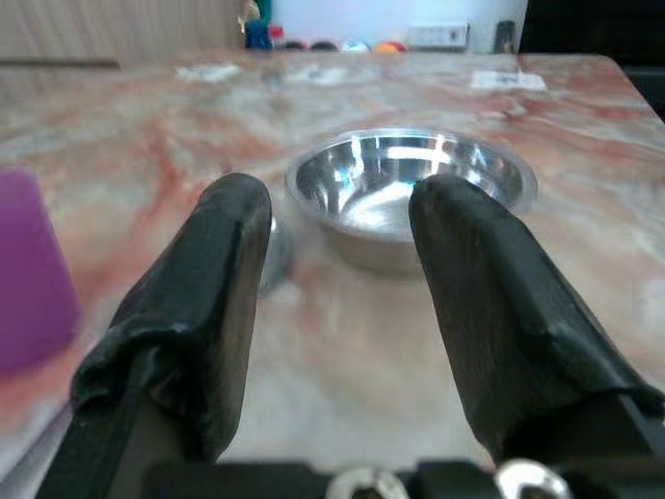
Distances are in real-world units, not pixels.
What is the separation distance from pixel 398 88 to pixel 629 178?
1.259ft

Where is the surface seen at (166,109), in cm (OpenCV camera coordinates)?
(-23.4, -19.2, 59.9)

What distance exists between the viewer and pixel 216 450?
2.82 inches

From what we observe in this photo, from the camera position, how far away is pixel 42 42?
1011 mm

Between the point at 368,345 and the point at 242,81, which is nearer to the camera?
the point at 368,345

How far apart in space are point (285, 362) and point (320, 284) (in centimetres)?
6.0

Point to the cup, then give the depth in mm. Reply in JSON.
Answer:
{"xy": [31, 269], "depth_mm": 184}

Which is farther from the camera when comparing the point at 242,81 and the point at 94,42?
the point at 94,42

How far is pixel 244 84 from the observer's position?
0.719 meters

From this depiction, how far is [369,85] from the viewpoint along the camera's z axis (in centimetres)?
67.9

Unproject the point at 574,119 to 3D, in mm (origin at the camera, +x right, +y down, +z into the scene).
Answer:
(295, -147, 490)

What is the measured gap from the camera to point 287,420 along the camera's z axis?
0.176m

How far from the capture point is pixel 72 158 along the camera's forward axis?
44.8cm

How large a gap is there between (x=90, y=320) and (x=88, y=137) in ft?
1.191

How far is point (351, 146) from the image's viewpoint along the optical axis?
0.964ft

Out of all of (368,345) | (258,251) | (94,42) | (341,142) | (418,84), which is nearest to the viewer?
(258,251)

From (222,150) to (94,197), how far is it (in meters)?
0.137

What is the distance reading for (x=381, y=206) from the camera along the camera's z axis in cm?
29.4

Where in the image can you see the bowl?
[409, 188]
